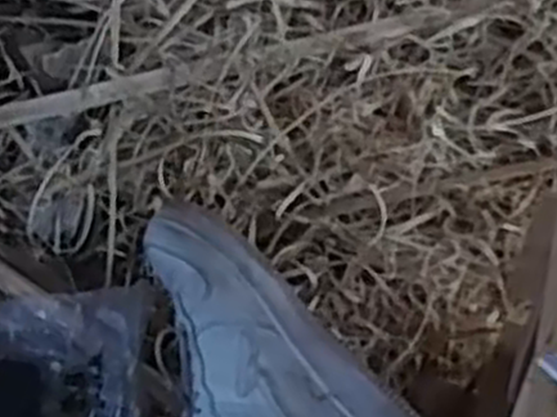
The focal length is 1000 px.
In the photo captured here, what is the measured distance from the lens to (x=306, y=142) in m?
0.88

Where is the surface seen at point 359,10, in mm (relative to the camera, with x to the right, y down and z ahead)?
(74, -185, 958)

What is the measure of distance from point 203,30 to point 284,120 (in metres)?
0.14

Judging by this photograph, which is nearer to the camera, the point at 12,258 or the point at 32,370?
the point at 32,370

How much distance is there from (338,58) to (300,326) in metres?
0.32

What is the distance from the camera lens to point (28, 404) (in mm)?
737

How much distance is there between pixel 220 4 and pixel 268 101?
140mm

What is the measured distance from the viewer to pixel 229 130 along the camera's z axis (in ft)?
2.91

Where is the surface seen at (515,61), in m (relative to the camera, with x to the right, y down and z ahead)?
(0.200, -0.126, 0.893)

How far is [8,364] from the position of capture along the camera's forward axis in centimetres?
76.4

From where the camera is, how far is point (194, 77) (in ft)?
2.99

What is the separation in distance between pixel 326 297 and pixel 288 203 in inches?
3.59

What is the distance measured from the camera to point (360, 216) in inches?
33.22

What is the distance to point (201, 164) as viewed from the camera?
0.88 m

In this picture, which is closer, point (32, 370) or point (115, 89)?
point (32, 370)

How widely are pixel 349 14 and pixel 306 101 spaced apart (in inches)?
4.66

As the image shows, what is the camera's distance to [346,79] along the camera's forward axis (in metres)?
0.90

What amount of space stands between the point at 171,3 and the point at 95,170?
0.637 feet

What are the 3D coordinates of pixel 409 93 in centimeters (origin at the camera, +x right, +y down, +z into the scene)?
(11.1, -9.9, 88.6)

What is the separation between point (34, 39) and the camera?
0.98m
